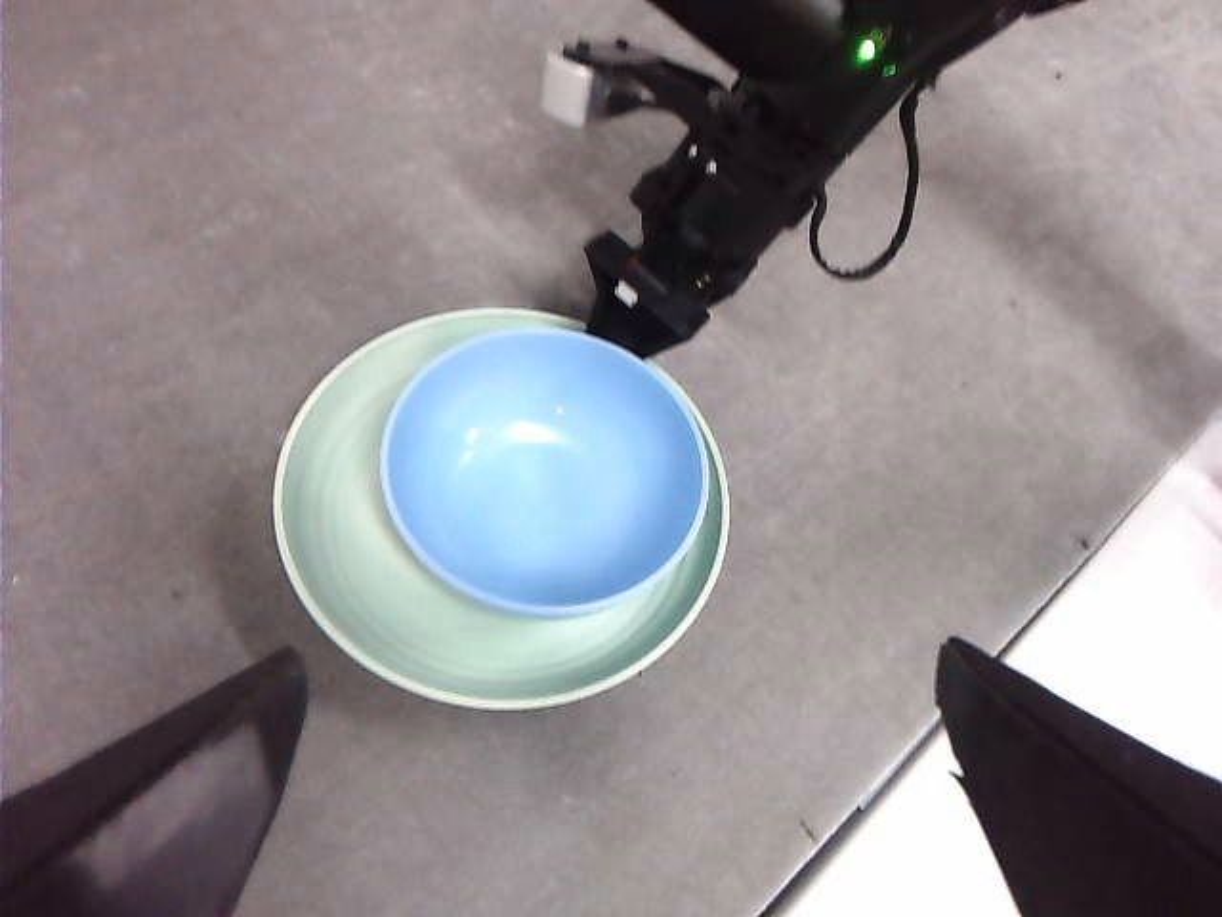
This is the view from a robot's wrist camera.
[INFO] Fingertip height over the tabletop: 25 centimetres
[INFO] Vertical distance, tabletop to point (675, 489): 4 centimetres
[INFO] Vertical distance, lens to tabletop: 37 centimetres
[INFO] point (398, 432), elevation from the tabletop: 5 centimetres
